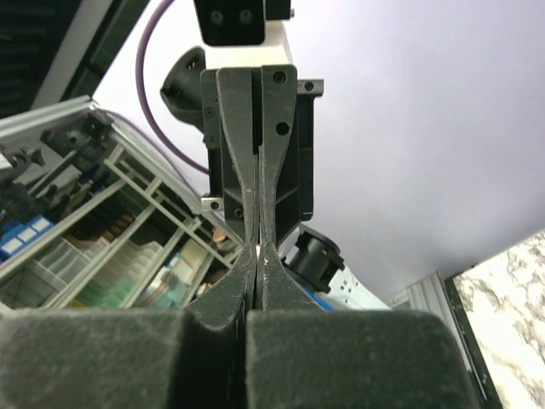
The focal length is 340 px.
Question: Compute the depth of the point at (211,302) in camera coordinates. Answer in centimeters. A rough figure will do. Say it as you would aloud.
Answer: Eight centimetres.

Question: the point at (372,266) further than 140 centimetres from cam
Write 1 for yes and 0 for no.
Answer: 0

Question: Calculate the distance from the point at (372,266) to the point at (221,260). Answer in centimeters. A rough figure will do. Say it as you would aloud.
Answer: Two hundred one centimetres.

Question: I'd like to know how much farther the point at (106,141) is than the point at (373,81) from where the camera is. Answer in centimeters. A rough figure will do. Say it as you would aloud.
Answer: Twelve centimetres.

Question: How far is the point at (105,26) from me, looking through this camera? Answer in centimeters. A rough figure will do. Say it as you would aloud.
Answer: Two hundred thirty-eight centimetres.

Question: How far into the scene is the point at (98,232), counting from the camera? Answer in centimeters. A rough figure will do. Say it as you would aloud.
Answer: Two hundred thirty-five centimetres.

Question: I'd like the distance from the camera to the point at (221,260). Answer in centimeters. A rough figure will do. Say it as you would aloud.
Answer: Two hundred seventy-six centimetres.

